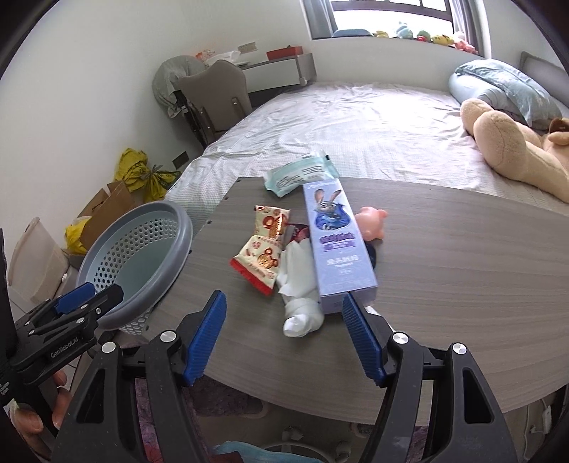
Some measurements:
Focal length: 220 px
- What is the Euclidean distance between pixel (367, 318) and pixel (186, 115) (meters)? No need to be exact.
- ~1.67 m
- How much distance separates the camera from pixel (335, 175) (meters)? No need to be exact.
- ~0.30 m
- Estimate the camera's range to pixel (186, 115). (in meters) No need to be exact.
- ~1.28 m
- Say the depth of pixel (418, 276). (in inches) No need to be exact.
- ~8 in
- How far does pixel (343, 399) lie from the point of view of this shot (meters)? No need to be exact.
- ~0.14 m
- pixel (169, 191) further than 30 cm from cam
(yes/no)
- yes
